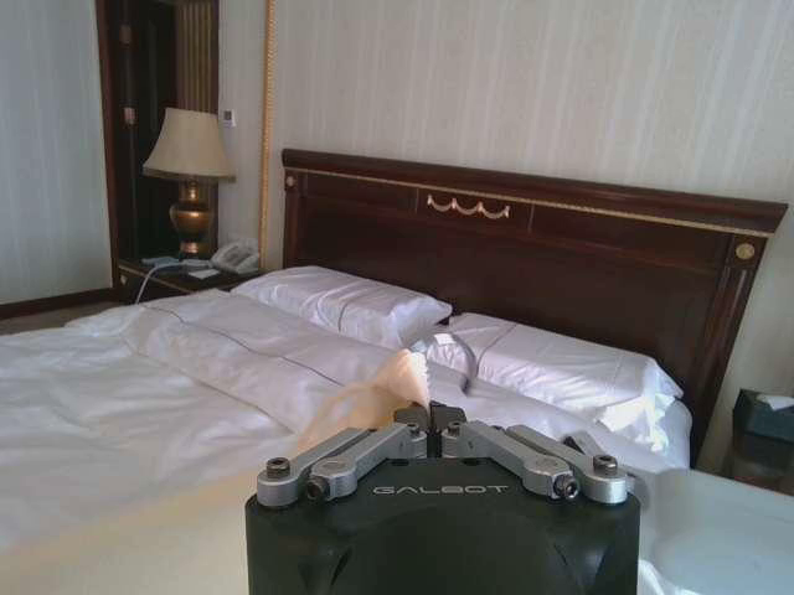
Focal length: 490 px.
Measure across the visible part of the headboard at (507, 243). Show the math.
Physical size ~ 194.0 cm
Edges: (283, 162), (738, 326)
Apparent size = sqrt((738 - 283)**2 + (326 - 162)**2) = 484 px
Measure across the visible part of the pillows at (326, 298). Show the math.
Physical size ~ 79.4 cm
Edges: (251, 278), (431, 327)
Apparent size = sqrt((431 - 251)**2 + (327 - 278)**2) = 187 px
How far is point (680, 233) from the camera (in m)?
1.514
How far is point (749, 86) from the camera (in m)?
1.401
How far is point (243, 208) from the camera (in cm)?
264.6
